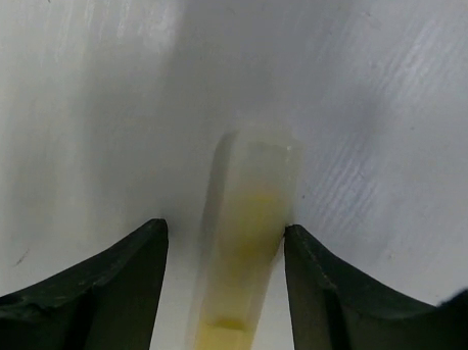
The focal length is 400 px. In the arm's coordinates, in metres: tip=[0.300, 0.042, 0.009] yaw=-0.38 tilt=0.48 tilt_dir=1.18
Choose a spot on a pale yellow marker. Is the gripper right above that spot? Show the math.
Pale yellow marker: at (254, 212)
Spot straight below the gripper: (223, 231)
Gap right in the image ≈ 0.011 m
Gap up in the image ≈ 0.009 m
Image right, in the arm's axes = (cos(yaw), sin(yaw)) = (cos(-0.38), sin(-0.38)) = (0.929, -0.371)
Image up, in the arm's axes = (-sin(yaw), cos(yaw)) = (0.371, 0.929)
Move = gap right × image right + gap up × image up = 0.011 × (0.929, -0.371) + 0.009 × (0.371, 0.929) = (0.014, 0.004) m
Goal = tip + move = (0.300, 0.042) + (0.014, 0.004) = (0.314, 0.046) m
Length of the move = √(0.014² + 0.004²) = 0.015 m
Lined up (within 0.02 m)? 0.015 < 0.02, so yes
